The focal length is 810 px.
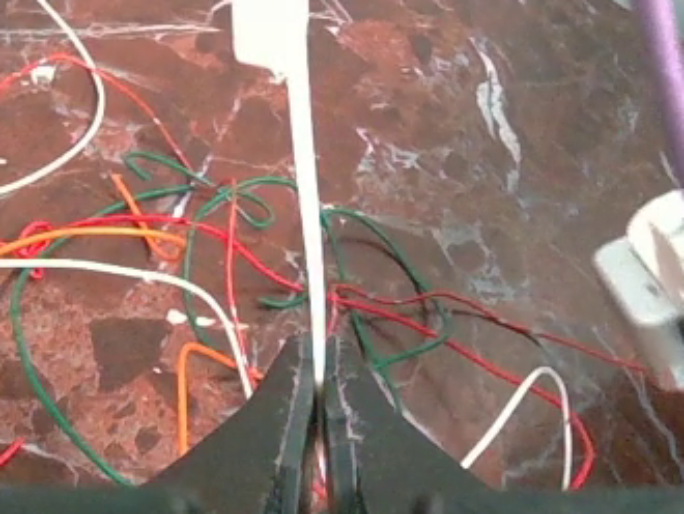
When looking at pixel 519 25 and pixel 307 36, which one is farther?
pixel 519 25

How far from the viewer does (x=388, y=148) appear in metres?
0.363

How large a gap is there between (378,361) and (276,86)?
0.142 meters

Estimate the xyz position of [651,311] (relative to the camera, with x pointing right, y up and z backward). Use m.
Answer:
(0.072, -0.013, -0.189)

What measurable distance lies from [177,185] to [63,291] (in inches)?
2.59

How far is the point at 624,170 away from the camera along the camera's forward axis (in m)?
0.429

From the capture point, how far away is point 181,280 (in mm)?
273

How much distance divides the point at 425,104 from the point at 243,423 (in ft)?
1.038

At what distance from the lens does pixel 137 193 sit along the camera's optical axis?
0.290m

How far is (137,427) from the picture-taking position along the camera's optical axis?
0.234 m

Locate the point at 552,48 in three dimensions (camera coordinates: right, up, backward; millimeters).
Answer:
(125, 124, -485)

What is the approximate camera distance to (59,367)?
0.236 m

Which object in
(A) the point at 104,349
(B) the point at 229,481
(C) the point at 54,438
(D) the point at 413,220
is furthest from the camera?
(D) the point at 413,220

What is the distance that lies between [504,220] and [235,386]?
0.161 m

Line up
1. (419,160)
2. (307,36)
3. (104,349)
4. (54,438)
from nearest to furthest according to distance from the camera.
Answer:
(54,438) → (104,349) → (419,160) → (307,36)

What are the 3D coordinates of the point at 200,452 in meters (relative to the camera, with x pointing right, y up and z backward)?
(-0.016, -0.022, -0.092)

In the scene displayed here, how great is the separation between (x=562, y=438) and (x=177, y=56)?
0.220 metres

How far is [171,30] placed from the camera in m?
0.356

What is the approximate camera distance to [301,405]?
108mm

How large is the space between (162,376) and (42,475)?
0.047 meters

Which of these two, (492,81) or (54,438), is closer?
(54,438)

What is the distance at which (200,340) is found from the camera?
0.859 feet

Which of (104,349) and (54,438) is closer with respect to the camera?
(54,438)
